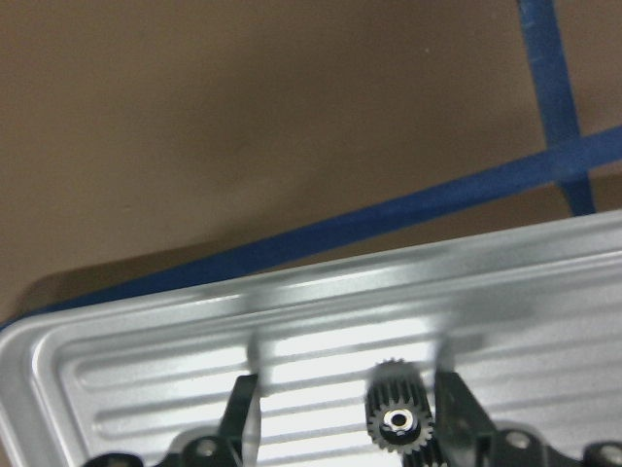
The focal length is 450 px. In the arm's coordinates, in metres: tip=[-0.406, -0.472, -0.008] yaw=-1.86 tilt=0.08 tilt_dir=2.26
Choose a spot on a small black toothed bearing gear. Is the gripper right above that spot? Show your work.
Small black toothed bearing gear: at (400, 425)
Going straight down, the gripper lands at: (346, 396)
Gap right in the picture ≈ 0.018 m
Gap up in the picture ≈ -0.005 m
Picture right, in the arm's axes = (cos(yaw), sin(yaw)) = (cos(-1.86), sin(-1.86)) = (-0.285, -0.958)
Picture up, in the arm's axes = (-sin(yaw), cos(yaw)) = (0.958, -0.285)
Move = gap right × picture right + gap up × picture up = 0.018 × (-0.285, -0.958) + (-0.005) × (0.958, -0.285) = (-0.010, -0.016) m
Goal = tip + move = (-0.406, -0.472) + (-0.010, -0.016) = (-0.416, -0.488) m
Length of the move = √((-0.010)² + (-0.016)²) = 0.019 m
Lined up (within 0.02 m)? 0.019 < 0.02, so yes
